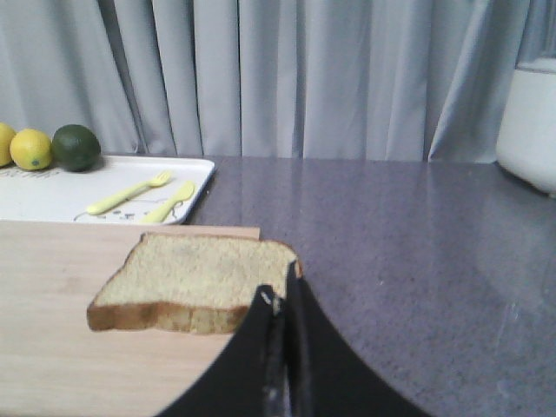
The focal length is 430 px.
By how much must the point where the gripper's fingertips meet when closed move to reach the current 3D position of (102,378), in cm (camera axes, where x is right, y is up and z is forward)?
(-10.4, -7.4, 13.7)

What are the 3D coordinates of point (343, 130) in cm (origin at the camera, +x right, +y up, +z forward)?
(12.5, 12.4, 78.2)

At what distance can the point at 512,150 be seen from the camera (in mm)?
642

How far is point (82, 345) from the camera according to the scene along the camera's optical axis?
27.9 cm

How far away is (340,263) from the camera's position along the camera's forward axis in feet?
1.380

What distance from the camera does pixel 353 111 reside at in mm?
767

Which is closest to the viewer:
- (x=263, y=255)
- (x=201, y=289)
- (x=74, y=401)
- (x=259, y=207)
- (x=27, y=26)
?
(x=74, y=401)

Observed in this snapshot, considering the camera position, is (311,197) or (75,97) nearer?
(311,197)

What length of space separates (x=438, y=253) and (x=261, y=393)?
419 mm

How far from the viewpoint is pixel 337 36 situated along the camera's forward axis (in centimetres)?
70.7

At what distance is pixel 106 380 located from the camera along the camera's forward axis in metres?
0.252

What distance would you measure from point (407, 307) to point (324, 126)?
47.7cm

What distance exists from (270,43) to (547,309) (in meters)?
0.567

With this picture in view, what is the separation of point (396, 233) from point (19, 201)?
0.467m

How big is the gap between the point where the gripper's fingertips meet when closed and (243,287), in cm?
20.2

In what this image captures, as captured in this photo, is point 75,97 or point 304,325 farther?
point 75,97

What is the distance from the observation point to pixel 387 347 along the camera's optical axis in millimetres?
307

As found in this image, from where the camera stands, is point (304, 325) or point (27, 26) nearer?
point (304, 325)

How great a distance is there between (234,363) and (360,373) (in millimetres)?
22

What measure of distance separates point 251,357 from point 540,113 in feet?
2.082

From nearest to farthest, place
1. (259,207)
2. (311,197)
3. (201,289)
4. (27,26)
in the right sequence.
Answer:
(201,289), (259,207), (311,197), (27,26)

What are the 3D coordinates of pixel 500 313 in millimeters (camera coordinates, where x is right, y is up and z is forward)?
(182, -93, 349)

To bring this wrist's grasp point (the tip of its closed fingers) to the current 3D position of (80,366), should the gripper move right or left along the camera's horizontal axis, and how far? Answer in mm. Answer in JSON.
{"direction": "left", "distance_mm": 121}

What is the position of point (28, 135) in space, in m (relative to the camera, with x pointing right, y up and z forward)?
(-0.376, 0.096, 0.657)

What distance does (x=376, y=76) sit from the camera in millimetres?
743

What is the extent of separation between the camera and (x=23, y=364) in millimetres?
262

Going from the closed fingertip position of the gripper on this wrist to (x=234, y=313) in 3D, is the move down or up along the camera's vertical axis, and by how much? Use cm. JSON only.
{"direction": "down", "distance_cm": 4.5}
